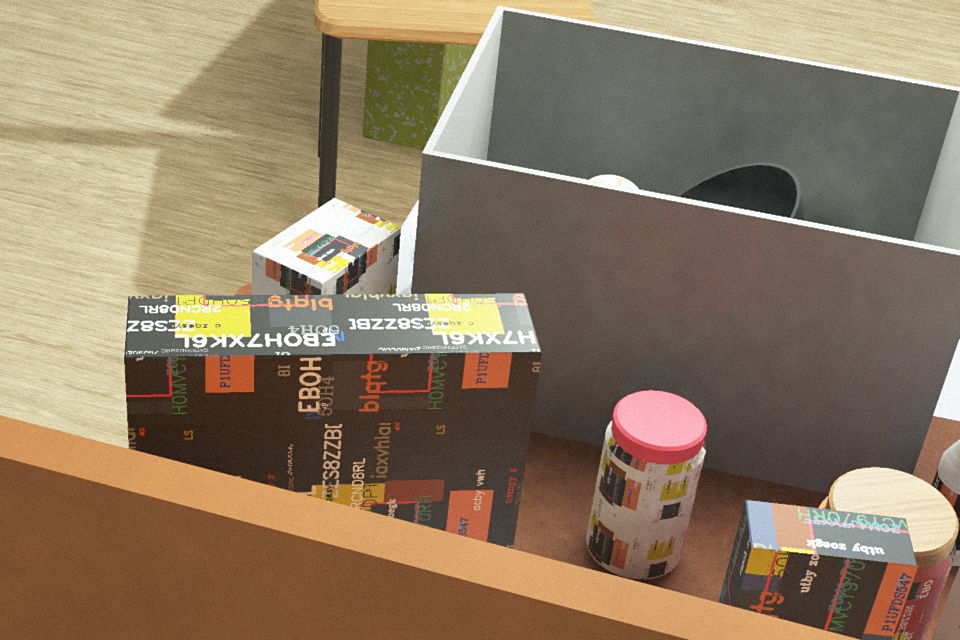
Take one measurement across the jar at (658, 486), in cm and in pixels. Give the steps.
Real size ≈ 6.4 cm
Opposite edges: (598, 475), (694, 494)
Size in the image = √((694 − 598)² + (494 − 475)²) = 98 px
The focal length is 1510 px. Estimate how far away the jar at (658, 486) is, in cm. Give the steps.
Distance from the camera = focal length × real size / size in the image = 1510 × 6.4 / 98 = 98.6 cm
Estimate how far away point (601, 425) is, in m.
1.129
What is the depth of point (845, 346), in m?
1.046
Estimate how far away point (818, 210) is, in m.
1.277
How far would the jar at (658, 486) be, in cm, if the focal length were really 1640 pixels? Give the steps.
Distance from the camera = focal length × real size / size in the image = 1640 × 6.4 / 98 = 107.1 cm
